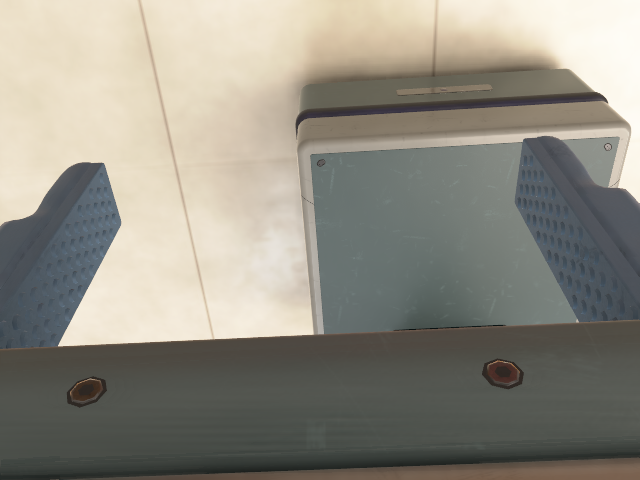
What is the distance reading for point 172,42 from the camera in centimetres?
93.4

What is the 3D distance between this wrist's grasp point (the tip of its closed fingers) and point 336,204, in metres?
0.647

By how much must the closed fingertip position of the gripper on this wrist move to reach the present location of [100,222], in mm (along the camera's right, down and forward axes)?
(-55, 11, -10)

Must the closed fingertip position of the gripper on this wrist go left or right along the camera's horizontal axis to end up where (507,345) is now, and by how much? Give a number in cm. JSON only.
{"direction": "right", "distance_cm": 2.5}

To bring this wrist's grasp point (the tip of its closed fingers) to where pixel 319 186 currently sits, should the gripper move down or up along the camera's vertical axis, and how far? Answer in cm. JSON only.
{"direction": "up", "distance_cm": 5.6}

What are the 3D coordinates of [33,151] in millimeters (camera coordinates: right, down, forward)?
(-501, -155, 1037)

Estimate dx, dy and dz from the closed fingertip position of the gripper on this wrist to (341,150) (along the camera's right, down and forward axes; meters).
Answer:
(0.030, -0.100, 0.602)

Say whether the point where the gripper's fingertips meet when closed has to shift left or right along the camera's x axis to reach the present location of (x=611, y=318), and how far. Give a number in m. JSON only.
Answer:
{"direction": "right", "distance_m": 0.055}

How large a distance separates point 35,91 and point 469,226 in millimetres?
730

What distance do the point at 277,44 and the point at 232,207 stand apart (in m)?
0.314

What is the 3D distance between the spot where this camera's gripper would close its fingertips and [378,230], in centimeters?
67.5

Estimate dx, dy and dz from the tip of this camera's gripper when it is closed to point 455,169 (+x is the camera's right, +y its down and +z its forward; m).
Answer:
(0.180, -0.077, 0.617)

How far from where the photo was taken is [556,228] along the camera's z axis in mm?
134

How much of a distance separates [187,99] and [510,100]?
1.682ft

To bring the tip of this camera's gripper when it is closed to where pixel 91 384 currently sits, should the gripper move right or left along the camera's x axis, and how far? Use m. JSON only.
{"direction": "left", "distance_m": 0.026}

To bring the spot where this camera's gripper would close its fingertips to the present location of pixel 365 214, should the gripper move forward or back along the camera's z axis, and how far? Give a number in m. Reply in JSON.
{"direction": "forward", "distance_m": 0.655}

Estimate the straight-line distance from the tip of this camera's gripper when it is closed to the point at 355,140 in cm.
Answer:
60.9

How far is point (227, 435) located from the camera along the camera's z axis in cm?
6.6

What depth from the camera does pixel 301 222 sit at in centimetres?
112.1

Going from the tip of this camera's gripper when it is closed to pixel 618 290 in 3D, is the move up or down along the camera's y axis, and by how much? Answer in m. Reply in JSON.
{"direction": "down", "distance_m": 0.025}
